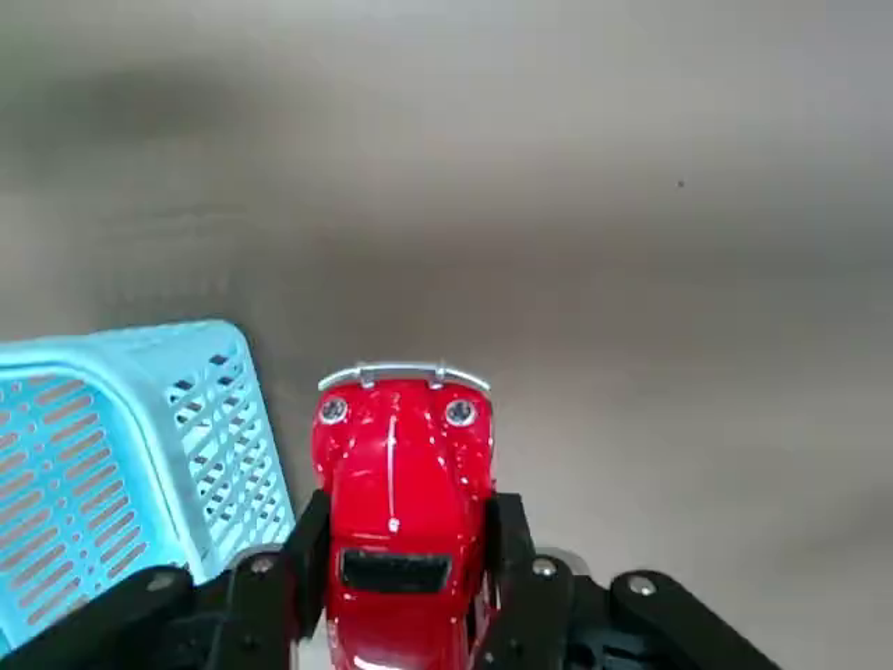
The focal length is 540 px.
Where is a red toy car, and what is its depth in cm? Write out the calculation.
Position in the image: (401, 429)
Edge pixels: (331, 518), (483, 514)
Size in pixels = √((483 - 331)² + (518 - 514)²) = 152 px
Real size ≈ 3.6 cm
Distance from the camera = focal length · real size / size in pixels = 540 · 3.6 / 152 = 12.8 cm
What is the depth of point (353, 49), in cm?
41.1
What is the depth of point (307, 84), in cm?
42.4
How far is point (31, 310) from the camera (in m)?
0.53
